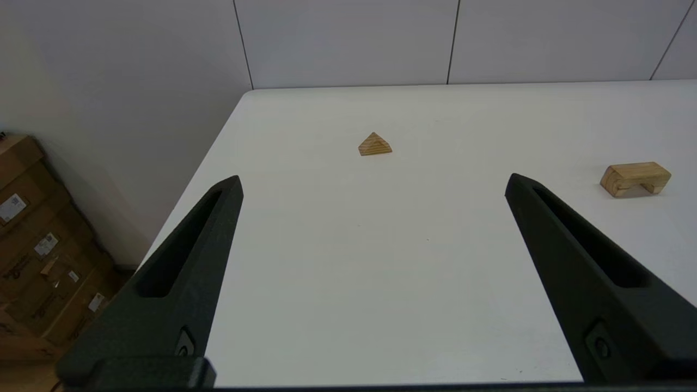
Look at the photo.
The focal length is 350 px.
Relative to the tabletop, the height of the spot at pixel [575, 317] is 21.1 centimetres.
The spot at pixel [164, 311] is 23.1 centimetres above the tabletop.
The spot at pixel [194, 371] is 23.3 centimetres above the tabletop.
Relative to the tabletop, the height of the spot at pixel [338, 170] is 0.0 centimetres.
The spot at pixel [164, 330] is 23.1 centimetres above the tabletop.
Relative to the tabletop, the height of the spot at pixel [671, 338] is 22.8 centimetres.
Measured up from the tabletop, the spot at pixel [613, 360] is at 21.6 centimetres.
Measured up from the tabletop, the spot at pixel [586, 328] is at 21.2 centimetres.
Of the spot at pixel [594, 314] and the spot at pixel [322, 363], the spot at pixel [322, 363] is lower.
